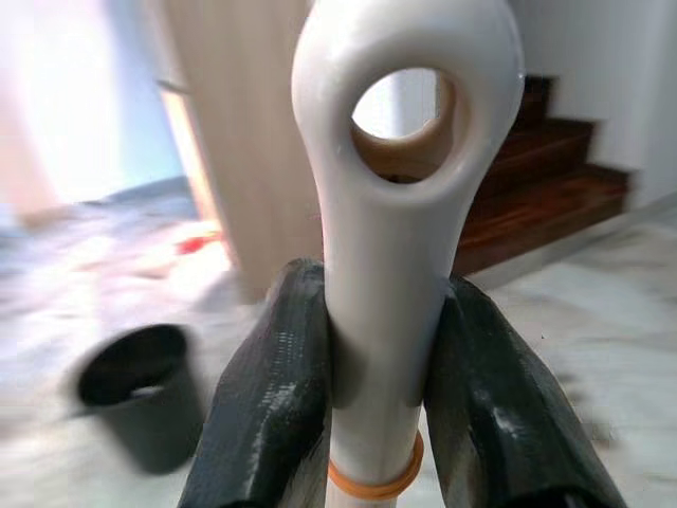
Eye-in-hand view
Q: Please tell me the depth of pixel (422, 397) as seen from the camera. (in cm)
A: ~8.7 cm
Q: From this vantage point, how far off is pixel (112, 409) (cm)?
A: ~85.8 cm
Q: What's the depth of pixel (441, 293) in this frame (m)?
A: ~0.072 m
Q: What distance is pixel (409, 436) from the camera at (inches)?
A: ~3.7 in
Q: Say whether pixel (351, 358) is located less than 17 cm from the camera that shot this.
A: yes
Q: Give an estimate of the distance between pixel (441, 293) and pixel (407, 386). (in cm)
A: ~2.1 cm
